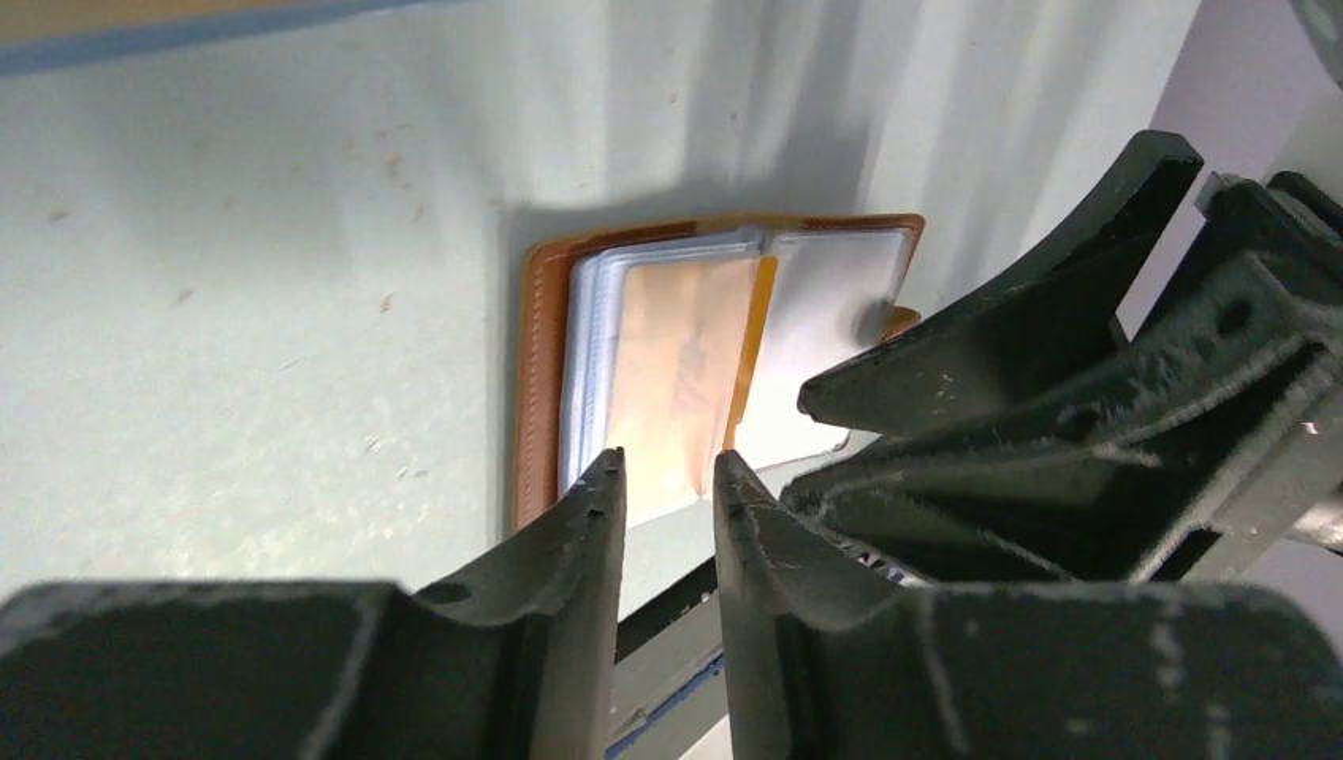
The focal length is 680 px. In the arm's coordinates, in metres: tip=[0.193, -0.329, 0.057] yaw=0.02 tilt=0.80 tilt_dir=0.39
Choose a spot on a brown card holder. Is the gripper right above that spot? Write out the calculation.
Brown card holder: pixel (551, 260)
Where the gripper would land: (548, 383)
Offset right in the image ≈ 0.005 m
Offset up in the image ≈ 0.033 m
Image right, in the arm's axes = (cos(yaw), sin(yaw)) = (cos(0.02), sin(0.02)) = (1.000, 0.020)
Image up, in the arm's axes = (-sin(yaw), cos(yaw)) = (-0.020, 1.000)
Move = offset right · image right + offset up · image up = 0.005 · (1.000, 0.020) + 0.033 · (-0.020, 1.000) = (0.004, 0.033) m
Target = tip + move = (0.193, -0.329) + (0.004, 0.033) = (0.197, -0.296) m
Distance to move = √(0.004² + 0.033²) = 0.033 m
Lined up (within 0.02 m)? 0.033 ≥ 0.02, so no
